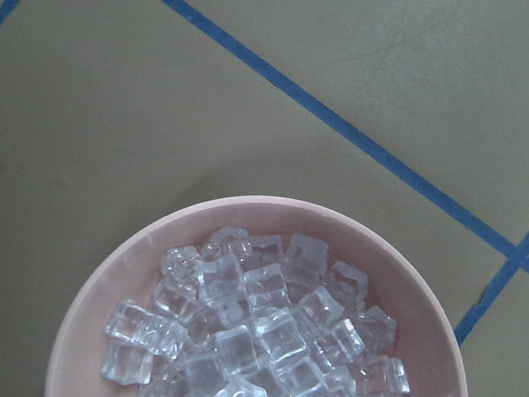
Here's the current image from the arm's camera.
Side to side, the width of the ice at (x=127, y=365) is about three centimetres.
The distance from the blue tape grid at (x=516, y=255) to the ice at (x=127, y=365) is twenty-seven centimetres.
